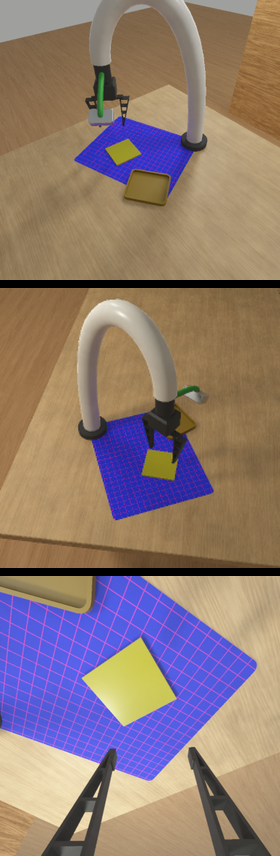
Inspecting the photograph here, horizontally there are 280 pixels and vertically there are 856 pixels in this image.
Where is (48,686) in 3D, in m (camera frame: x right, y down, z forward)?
(-0.126, -0.041, 0.235)

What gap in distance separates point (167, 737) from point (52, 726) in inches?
7.42

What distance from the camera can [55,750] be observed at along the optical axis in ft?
1.00

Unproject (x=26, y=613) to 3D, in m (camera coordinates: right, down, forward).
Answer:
(-0.125, -0.112, 0.188)

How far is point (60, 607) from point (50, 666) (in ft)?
0.24

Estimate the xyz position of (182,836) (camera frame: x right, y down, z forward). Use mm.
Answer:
(609, 1714, 2299)

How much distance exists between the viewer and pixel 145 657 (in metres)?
0.20

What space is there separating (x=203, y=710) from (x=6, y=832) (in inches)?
63.34

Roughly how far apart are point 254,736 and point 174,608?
0.772 ft

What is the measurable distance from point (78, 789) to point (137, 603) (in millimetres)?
365

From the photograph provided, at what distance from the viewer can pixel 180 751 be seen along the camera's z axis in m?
0.29

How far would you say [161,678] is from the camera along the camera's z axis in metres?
0.21

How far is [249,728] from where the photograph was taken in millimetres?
256

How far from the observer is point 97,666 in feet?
0.71

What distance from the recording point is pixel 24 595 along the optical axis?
0.17m

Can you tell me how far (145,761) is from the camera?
0.31 meters

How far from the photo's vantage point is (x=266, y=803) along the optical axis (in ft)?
5.84
